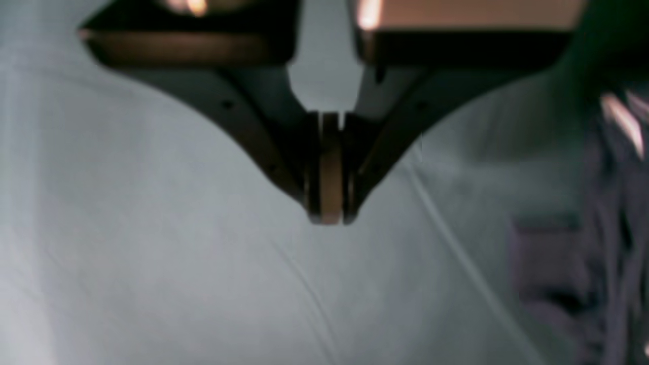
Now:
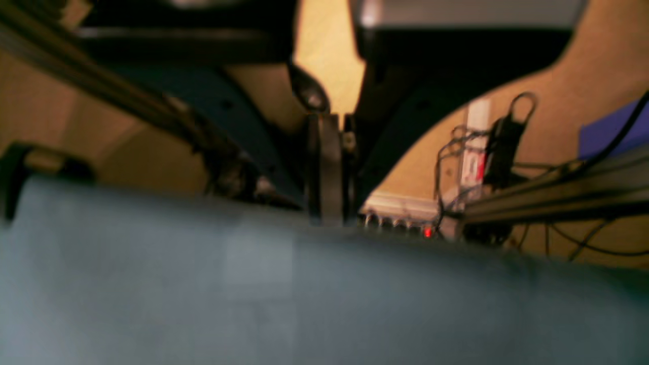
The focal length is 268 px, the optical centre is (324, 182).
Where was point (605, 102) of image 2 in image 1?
out of view
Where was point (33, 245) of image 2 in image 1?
out of view
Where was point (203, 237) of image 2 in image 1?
out of view
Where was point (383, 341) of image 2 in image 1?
out of view
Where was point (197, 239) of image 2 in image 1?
out of view
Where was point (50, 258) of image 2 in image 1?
out of view
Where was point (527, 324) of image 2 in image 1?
out of view
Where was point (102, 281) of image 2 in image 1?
out of view
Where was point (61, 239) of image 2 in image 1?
out of view
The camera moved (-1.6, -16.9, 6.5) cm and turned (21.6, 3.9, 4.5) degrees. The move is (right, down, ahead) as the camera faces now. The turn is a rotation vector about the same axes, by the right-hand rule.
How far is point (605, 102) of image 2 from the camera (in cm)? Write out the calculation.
Match in image 1: out of view, so can't triangulate
Depth by eye ≈ 85.0 cm
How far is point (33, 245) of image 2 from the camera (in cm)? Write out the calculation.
Match in image 1: out of view, so can't triangulate
Depth by eye ≈ 19.9 cm
